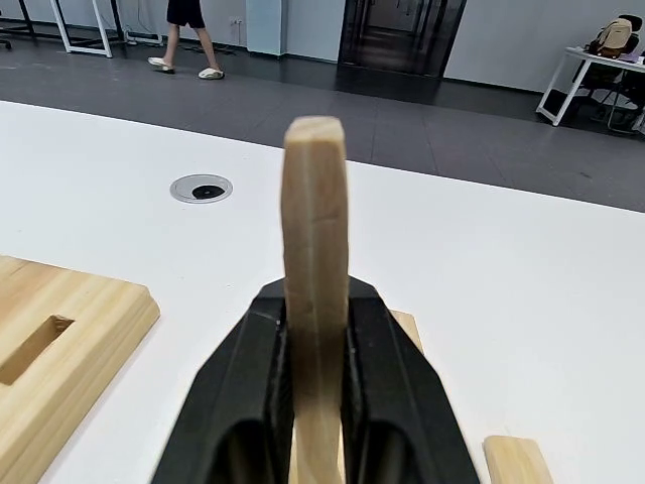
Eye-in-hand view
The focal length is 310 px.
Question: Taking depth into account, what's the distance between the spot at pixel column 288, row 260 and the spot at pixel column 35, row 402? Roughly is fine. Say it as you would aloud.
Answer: fourteen centimetres

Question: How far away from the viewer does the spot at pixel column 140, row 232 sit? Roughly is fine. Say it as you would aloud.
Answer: twenty-five centimetres

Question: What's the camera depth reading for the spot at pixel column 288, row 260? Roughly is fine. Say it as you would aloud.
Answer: six centimetres

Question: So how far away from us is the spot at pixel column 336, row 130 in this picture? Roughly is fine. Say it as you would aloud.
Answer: six centimetres

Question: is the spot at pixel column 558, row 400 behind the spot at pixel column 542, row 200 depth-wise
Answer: no

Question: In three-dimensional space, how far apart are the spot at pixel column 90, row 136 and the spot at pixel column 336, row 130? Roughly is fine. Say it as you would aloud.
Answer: forty-three centimetres

